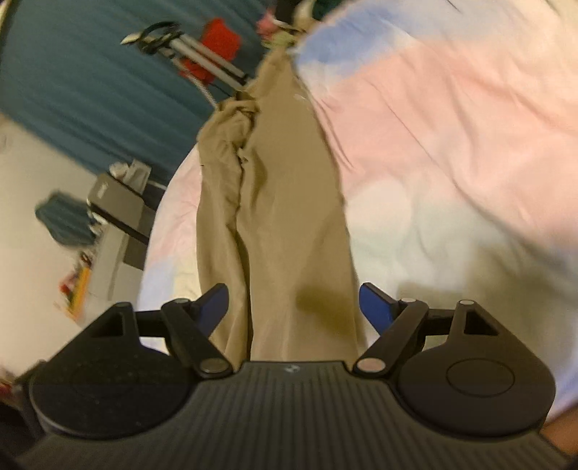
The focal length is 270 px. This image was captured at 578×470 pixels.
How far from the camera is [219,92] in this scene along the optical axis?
1237 mm

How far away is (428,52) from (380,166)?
0.534ft

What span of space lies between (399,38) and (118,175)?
1847 mm

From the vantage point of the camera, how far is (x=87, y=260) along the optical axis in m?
1.15

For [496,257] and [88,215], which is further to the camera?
[88,215]

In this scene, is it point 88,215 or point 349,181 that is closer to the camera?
point 349,181

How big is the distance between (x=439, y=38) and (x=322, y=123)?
188 millimetres

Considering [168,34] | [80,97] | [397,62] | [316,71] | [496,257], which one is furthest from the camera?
[80,97]

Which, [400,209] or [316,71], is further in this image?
[316,71]

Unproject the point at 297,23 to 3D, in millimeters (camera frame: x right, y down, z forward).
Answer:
(14, -883, 907)

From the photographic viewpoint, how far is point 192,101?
1.42m

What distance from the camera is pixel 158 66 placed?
121.3 centimetres

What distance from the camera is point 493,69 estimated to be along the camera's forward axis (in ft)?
0.54

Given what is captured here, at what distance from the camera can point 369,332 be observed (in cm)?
17.6

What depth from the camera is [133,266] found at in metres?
1.22

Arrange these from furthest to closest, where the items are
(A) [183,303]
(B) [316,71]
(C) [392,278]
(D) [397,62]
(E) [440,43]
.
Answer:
1. (B) [316,71]
2. (D) [397,62]
3. (E) [440,43]
4. (C) [392,278]
5. (A) [183,303]

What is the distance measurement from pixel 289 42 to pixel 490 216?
1.25 meters

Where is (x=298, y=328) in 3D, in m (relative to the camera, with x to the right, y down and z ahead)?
(0.004, 0.077, 0.199)

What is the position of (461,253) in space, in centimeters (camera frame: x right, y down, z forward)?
(11.0, 1.6, 15.1)

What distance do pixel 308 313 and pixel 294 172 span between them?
0.513ft

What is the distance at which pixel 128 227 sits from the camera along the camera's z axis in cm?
117.7

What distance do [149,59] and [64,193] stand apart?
1104mm

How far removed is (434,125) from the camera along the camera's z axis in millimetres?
199
